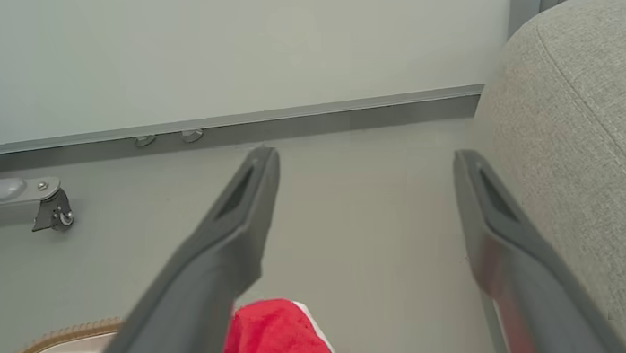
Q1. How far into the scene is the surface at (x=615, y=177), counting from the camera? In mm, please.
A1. 214 mm

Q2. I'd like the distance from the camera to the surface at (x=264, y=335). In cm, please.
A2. 37.0 cm

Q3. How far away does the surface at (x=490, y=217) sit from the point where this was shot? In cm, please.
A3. 8.3 cm

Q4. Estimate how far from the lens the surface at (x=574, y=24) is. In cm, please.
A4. 29.7 cm

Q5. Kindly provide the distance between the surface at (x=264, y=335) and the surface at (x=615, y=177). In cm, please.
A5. 28.3 cm

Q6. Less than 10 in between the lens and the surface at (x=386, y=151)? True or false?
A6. false

